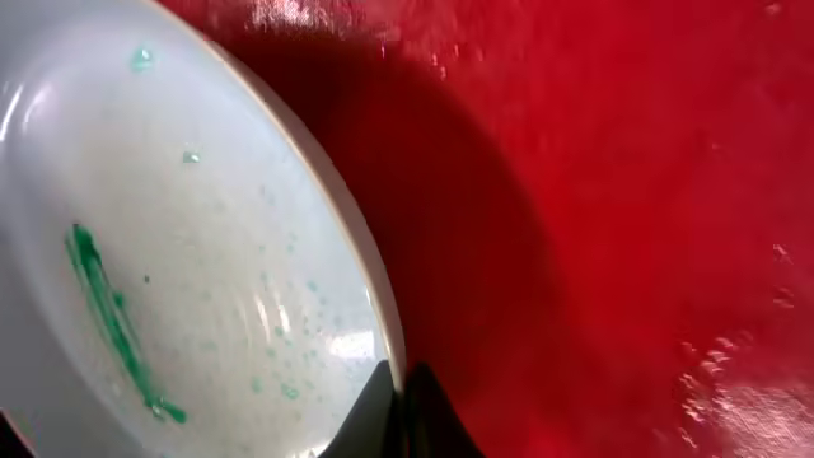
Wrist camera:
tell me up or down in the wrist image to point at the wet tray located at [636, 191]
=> up
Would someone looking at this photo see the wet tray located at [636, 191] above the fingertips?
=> yes
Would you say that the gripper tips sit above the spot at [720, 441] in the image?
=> yes
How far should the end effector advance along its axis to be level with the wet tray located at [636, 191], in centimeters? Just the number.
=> 1.5
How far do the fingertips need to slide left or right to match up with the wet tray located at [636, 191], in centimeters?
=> right 5.2
